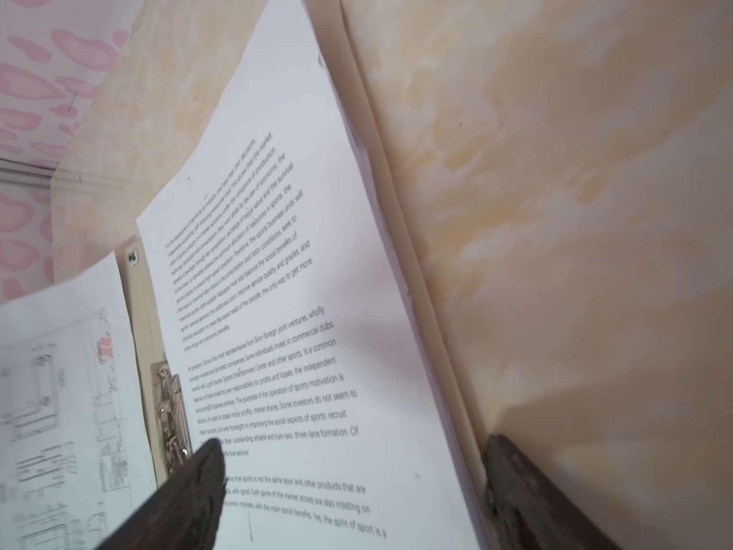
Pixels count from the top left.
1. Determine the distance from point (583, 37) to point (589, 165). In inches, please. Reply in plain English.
Measured in 3D, the distance from point (583, 37) to point (589, 165) is 1.2in.
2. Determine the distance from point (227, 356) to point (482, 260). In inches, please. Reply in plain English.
Measured in 3D, the distance from point (227, 356) to point (482, 260) is 5.8in.
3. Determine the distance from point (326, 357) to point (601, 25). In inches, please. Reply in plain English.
Measured in 3D, the distance from point (326, 357) to point (601, 25) is 5.0in.
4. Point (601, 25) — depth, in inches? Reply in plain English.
Along the camera's viewing axis, point (601, 25) is 3.2in out.
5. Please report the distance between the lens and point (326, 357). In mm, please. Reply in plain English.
The camera is separated from point (326, 357) by 132mm.
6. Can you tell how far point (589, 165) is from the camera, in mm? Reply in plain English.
From the viewpoint of this photo, point (589, 165) is 83mm away.
